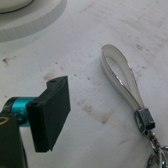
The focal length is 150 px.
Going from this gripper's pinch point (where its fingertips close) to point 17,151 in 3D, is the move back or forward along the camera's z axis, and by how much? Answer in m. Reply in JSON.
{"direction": "back", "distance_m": 0.058}

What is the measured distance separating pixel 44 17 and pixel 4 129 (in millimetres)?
160

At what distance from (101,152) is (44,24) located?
15.9cm

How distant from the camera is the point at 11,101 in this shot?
85mm

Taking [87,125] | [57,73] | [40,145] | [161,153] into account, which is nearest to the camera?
[40,145]

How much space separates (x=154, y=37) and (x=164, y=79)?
6.4cm

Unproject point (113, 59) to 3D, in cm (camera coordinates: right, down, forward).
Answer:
(3.3, -2.6, 16.3)

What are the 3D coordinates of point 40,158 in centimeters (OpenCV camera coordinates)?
(-3.1, 5.4, 11.7)

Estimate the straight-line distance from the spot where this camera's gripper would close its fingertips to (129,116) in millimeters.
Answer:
29

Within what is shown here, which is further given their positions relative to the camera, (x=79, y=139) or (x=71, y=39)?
(x=71, y=39)

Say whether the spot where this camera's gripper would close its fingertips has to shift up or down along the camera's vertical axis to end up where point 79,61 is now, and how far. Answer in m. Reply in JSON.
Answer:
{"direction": "up", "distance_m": 0.031}

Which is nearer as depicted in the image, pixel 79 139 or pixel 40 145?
pixel 40 145

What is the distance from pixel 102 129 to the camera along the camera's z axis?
0.406ft

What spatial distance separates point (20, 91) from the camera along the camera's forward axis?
0.488ft

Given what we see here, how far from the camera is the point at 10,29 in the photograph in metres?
0.18

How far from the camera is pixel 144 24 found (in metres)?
0.19

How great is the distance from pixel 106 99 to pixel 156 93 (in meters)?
0.05

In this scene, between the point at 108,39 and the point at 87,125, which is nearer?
the point at 87,125

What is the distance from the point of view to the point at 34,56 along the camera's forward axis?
171mm

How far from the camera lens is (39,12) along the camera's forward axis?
0.630ft

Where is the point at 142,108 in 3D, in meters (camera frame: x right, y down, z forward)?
(0.046, 0.020, 0.114)

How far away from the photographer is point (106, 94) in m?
0.14

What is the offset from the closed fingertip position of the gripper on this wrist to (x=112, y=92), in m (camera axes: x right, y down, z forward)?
(-0.001, 0.000, 0.031)

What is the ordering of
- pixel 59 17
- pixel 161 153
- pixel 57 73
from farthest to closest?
pixel 59 17, pixel 57 73, pixel 161 153

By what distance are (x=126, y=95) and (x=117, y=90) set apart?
0.01 metres

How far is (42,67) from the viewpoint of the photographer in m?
0.16

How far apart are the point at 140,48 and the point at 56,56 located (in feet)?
0.32
